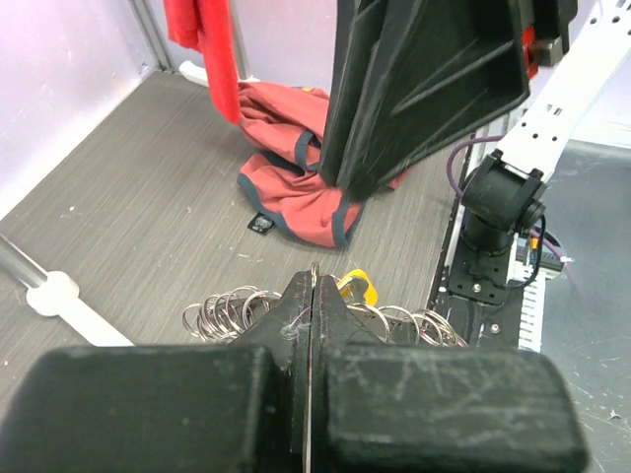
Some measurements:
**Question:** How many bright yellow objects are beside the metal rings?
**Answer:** There is one bright yellow object beside the rings.

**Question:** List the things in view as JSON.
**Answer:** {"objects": ["red cloth with dark trim", "black gripper parts", "metal rings", "yellow object", "small black tag", "white and black robot arm", "purple cable", "metal bars with white fittings"]}

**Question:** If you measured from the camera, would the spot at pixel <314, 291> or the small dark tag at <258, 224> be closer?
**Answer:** spot at pixel <314, 291>

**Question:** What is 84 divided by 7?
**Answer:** It's 12.

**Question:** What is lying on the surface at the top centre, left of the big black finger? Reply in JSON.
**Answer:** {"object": "crumpled red cloth with dark edging"}

